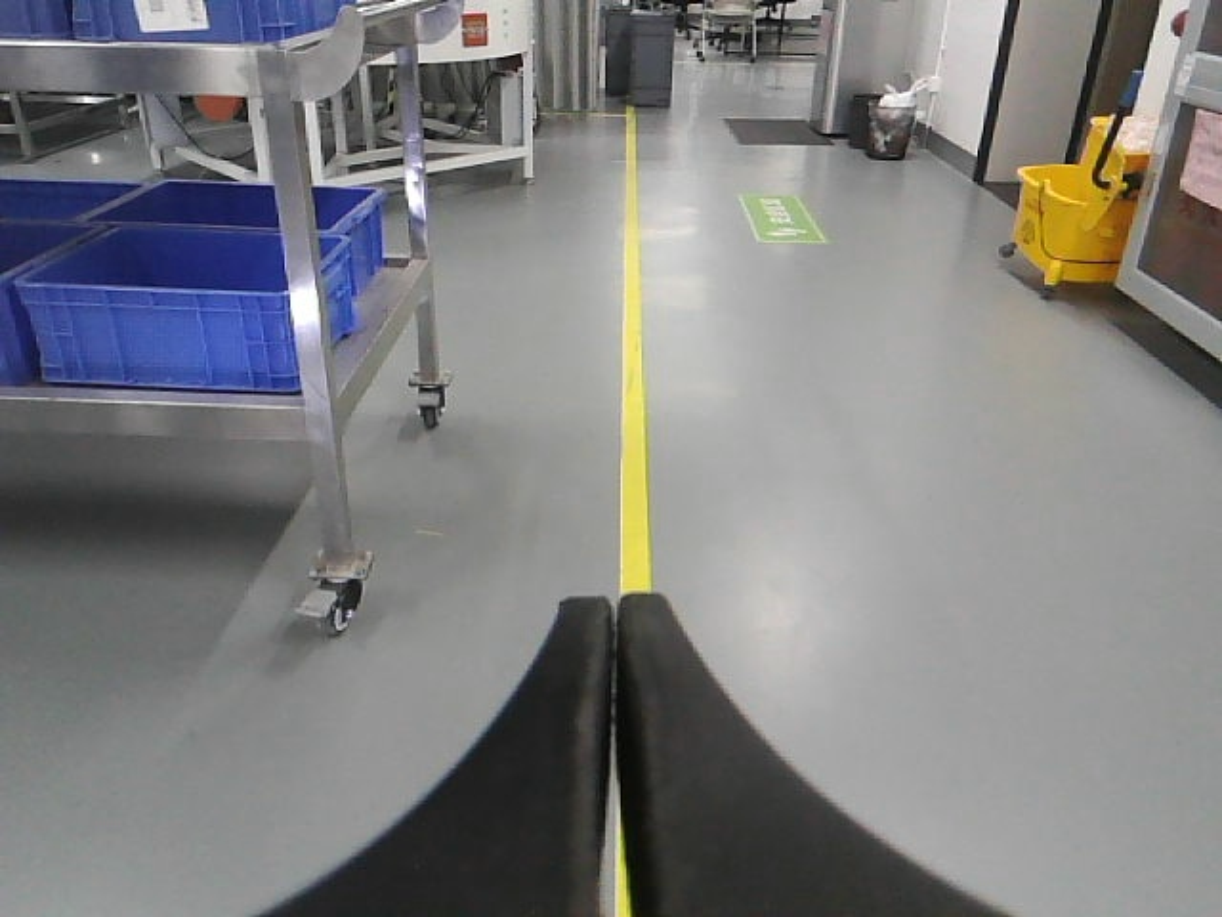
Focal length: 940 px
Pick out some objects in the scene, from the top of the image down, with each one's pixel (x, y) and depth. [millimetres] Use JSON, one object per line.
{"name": "metal rolling cart", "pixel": [285, 75], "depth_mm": 1194}
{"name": "blue plastic crate", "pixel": [60, 193], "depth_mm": 1927}
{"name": "blue plastic crate", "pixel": [354, 213], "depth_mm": 1785}
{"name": "yellow mop bucket", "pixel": [1074, 222], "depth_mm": 3007}
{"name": "blue plastic crate", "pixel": [126, 306], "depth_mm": 1422}

